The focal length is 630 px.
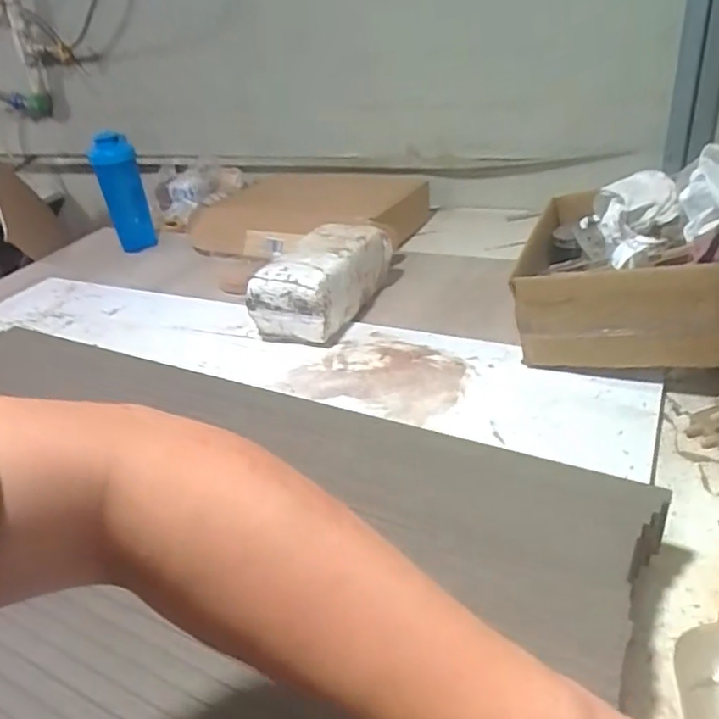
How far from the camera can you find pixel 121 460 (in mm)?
232

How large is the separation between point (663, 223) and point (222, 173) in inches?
47.45

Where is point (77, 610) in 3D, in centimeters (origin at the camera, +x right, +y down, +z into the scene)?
(-20.2, 17.9, 44.7)

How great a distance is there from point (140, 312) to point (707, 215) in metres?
0.851

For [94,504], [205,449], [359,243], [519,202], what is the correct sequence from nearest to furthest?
[94,504] → [205,449] → [359,243] → [519,202]

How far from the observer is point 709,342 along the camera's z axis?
0.664 metres

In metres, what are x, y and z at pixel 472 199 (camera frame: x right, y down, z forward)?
(0.242, -0.342, 1.336)

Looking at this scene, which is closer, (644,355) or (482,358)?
(644,355)

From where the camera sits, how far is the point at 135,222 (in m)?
1.327

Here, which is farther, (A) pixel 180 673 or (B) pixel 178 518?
(A) pixel 180 673

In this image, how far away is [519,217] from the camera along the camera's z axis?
124.6cm

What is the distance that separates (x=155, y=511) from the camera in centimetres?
22.8

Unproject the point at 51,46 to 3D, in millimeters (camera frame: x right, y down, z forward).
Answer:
(-869, -883, 1762)

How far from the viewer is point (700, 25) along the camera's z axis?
93.1cm

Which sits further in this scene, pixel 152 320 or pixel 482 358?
pixel 152 320

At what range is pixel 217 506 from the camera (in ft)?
0.760

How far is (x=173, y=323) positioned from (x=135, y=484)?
82.5 centimetres

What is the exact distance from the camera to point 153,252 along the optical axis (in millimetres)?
1367

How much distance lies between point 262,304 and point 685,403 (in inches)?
21.46

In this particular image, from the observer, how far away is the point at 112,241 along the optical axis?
4.580 ft

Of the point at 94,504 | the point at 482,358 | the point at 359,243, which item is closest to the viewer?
the point at 94,504

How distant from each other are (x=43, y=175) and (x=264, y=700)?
7.099 feet

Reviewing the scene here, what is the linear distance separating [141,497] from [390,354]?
0.632 metres
